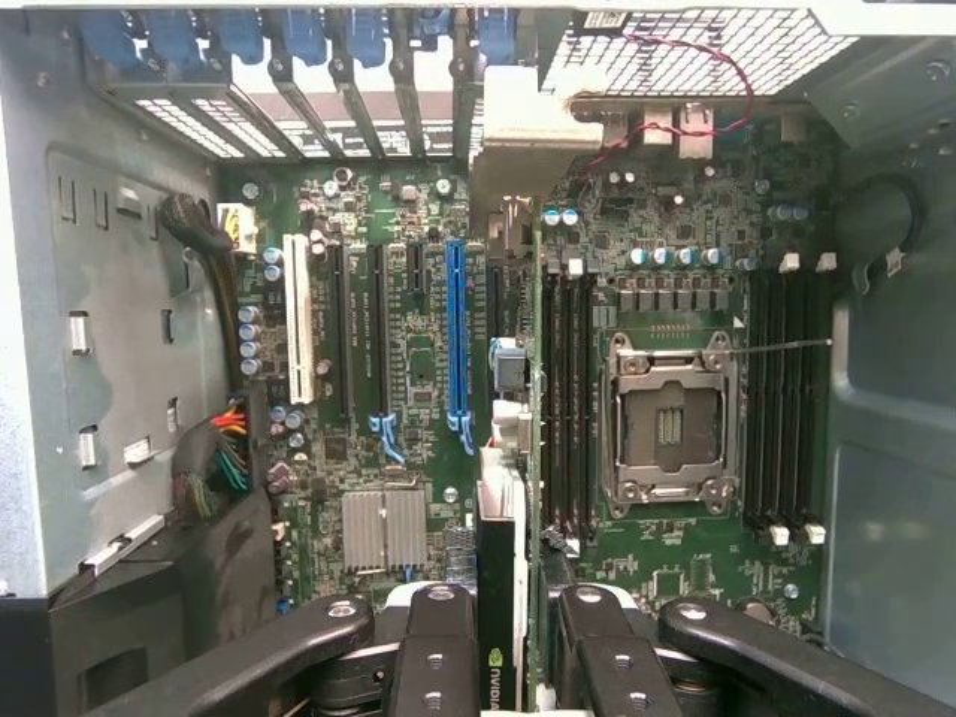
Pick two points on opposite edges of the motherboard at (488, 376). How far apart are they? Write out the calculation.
True size ≈ 31.5 cm
Edges: (247, 376), (826, 376)
Size in pixels = 826 - 247 = 579 px
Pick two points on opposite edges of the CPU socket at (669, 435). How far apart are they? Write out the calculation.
True size ≈ 8.2 cm
Edges: (668, 352), (670, 501)
Size in pixels = √((670 - 668)² + (501 - 352)²) = 149 px
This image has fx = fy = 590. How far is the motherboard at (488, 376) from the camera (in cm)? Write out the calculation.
Distance from the camera = focal length · true size / size in pixels = 590 · 31.5 / 579 = 32.1 cm
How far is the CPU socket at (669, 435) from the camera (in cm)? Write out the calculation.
Distance from the camera = focal length · true size / size in pixels = 590 · 8.2 / 149 = 32.5 cm
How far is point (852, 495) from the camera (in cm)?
31.0
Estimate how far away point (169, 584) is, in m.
0.202
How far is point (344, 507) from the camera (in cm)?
31.5
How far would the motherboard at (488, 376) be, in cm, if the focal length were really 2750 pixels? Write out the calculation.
Distance from the camera = focal length · true size / size in pixels = 2750 · 31.5 / 579 = 149.6 cm
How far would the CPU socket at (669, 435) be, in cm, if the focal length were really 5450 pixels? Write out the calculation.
Distance from the camera = focal length · true size / size in pixels = 5450 · 8.2 / 149 = 299.9 cm
